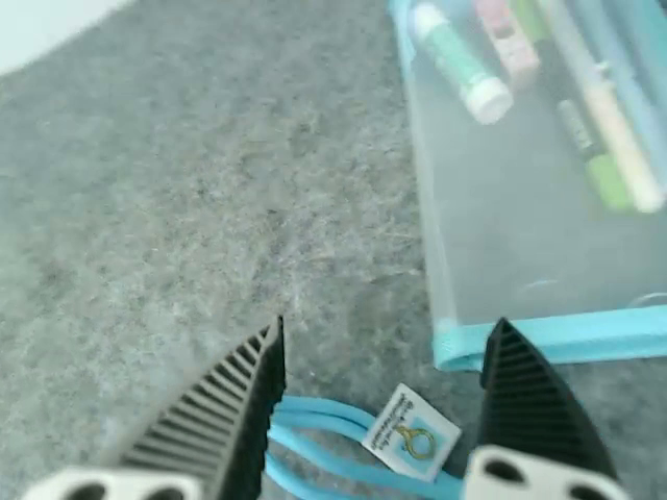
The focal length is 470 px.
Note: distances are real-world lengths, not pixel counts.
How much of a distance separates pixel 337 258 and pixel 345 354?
0.042m

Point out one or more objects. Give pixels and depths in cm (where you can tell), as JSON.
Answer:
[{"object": "green cap", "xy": [610, 183], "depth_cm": 18.9}, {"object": "small white tag", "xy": [412, 435], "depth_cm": 17.3}, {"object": "blue cord", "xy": [334, 422]}]

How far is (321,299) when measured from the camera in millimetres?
203

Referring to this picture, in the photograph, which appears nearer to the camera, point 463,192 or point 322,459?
point 322,459

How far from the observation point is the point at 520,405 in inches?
3.60

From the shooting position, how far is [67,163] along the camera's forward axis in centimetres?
27.6

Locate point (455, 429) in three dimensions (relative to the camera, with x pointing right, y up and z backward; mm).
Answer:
(45, -64, -170)

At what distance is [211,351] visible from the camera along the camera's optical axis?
0.207m

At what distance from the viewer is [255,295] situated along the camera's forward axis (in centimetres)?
21.1

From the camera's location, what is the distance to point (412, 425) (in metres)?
0.174

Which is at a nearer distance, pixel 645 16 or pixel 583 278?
pixel 583 278

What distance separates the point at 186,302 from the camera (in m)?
0.219

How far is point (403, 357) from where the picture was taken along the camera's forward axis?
186 mm

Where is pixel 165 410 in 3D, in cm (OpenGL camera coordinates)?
(-3.2, -3.0, -9.1)

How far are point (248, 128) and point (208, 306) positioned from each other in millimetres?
98

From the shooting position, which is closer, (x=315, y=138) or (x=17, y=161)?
(x=315, y=138)

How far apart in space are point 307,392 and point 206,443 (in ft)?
0.363

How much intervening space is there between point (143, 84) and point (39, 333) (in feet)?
0.510
